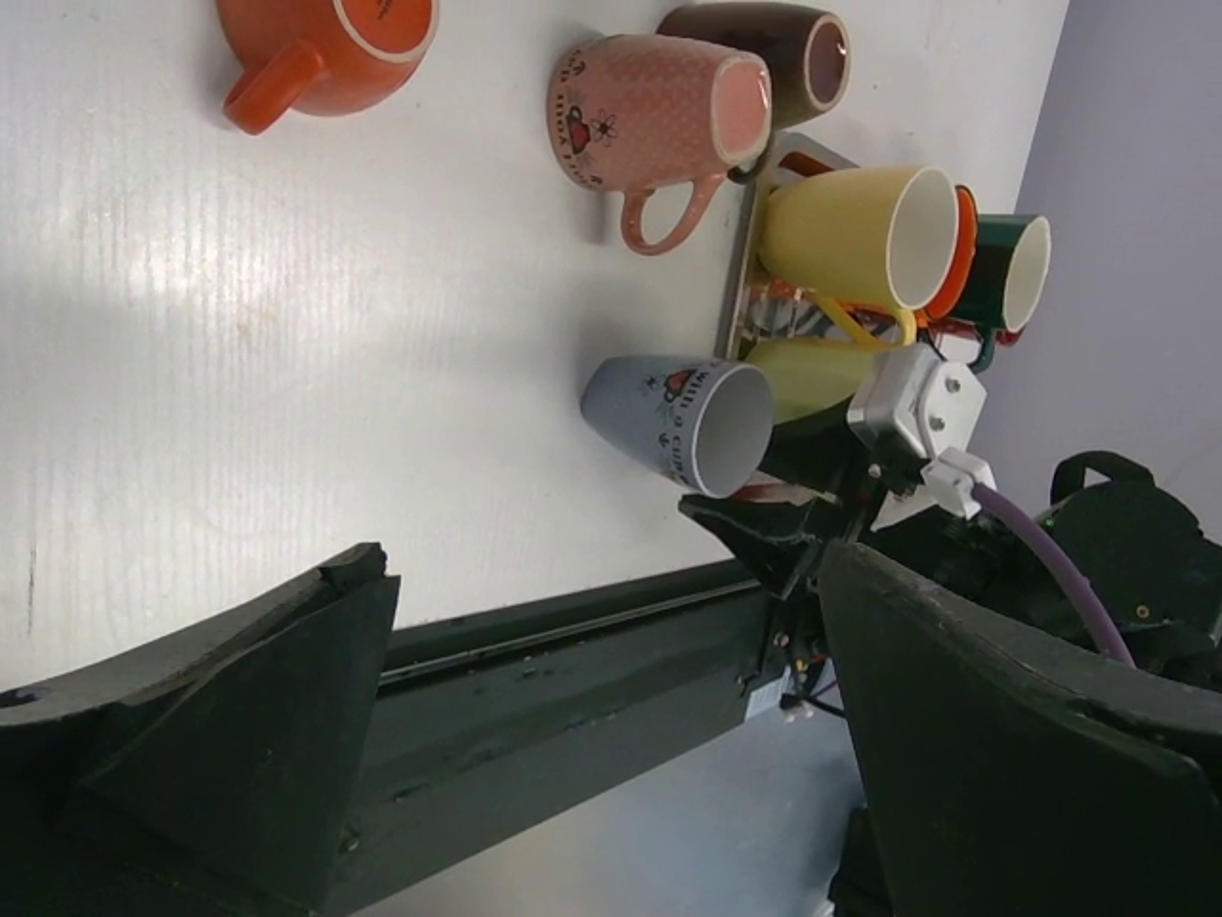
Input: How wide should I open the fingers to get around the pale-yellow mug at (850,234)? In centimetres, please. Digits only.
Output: 7.8
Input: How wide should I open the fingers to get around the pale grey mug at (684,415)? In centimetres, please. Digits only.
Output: 6.0
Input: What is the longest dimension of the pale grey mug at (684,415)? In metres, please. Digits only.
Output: 0.100
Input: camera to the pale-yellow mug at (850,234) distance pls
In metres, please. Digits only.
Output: 0.429
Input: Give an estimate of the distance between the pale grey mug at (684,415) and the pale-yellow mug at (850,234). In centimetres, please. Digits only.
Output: 16.7
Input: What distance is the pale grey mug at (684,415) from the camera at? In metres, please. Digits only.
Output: 0.356
